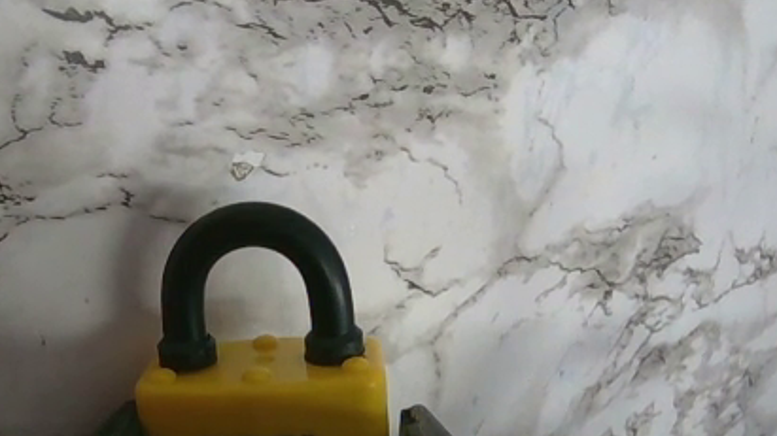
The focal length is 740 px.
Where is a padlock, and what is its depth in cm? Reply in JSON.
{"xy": [265, 429], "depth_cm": 12.4}
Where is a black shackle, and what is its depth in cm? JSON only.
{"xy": [254, 225], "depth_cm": 12.2}
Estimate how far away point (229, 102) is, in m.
0.136
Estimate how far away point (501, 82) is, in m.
0.181
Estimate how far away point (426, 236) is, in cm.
18.7
